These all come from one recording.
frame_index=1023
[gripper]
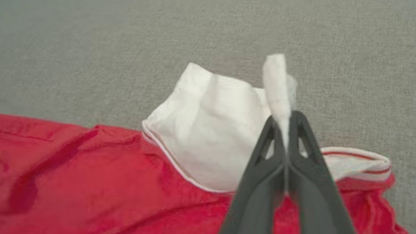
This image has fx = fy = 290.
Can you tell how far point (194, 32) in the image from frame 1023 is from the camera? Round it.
Around 31 cm.
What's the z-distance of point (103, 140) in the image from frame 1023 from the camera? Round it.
It's about 26 cm away.
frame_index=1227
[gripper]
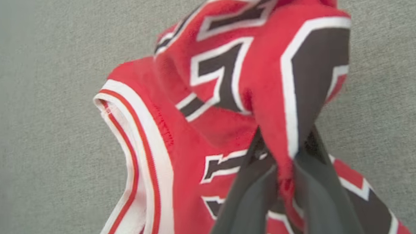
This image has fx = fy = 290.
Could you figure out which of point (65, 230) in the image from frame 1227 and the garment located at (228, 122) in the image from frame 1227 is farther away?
Looks like point (65, 230) in the image from frame 1227.
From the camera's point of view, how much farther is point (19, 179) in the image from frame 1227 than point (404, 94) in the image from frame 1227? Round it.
I'd say 21 cm.
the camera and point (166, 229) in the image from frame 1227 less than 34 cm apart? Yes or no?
Yes.
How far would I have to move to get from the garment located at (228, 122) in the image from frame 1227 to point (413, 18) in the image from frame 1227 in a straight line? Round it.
That's roughly 15 cm.
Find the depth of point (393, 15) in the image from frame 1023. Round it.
Roughly 24 cm.
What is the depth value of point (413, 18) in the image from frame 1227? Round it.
The depth is 16 cm.
